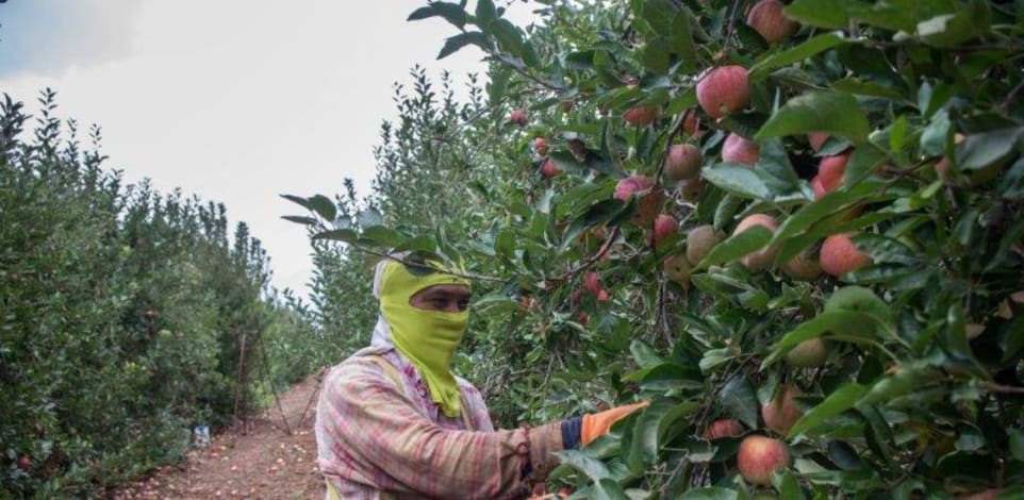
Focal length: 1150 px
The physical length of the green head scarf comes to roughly 1.3 feet.
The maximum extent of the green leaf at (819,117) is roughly 0.4 feet.
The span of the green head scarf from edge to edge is 0.6 feet.
